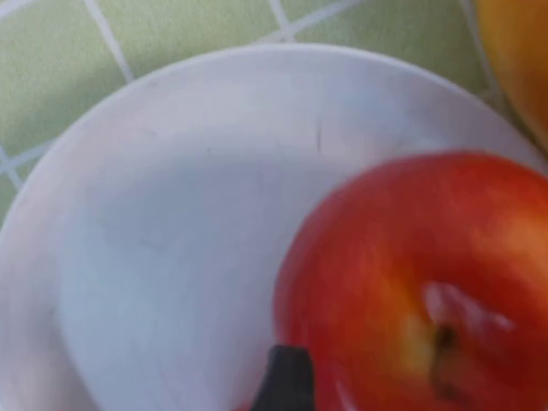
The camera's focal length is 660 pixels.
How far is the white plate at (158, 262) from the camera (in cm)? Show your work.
Actual size ≈ 16.6 cm
Edge pixels: (0, 410), (416, 67)
Size in the image = √((416 - 0)² + (410 - 67)²) = 539 px
Depth = focal length × actual size / size in the image = 660 × 16.6 / 539 = 20.3 cm
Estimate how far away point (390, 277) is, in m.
0.151
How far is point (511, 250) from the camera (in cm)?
14.3
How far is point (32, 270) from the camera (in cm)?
21.1
